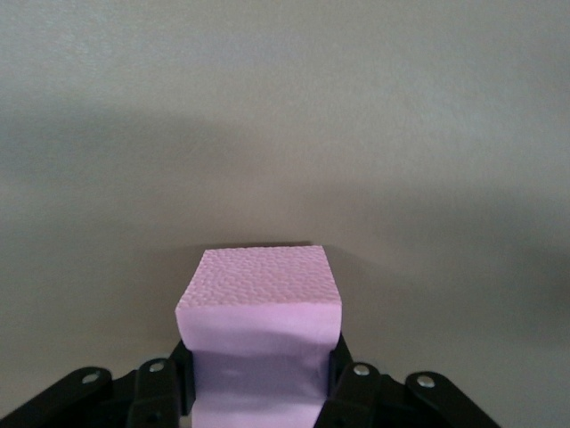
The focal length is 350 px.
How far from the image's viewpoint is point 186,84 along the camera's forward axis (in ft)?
0.53

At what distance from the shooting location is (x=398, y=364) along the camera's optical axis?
20.6cm

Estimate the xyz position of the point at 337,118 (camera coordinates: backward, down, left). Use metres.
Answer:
(-0.168, -0.049, -0.024)

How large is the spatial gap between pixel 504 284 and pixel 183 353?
17.6cm

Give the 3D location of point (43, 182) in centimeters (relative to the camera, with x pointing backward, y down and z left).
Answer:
(-17.2, -1.8, 12.3)

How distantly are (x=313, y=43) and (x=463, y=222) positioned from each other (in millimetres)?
120

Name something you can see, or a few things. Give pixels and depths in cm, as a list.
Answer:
- pink block (258,302): 12.2 cm

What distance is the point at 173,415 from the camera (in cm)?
8.7

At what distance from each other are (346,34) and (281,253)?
106 mm

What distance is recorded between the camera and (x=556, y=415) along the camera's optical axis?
22.0 centimetres

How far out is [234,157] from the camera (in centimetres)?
17.1

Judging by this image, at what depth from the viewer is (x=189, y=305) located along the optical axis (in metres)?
0.12

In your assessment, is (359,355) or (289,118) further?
(359,355)

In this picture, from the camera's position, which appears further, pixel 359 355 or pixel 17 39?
pixel 359 355

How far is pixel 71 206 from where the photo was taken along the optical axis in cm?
17.5

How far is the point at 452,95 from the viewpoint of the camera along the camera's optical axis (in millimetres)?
167

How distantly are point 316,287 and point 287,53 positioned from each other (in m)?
0.11
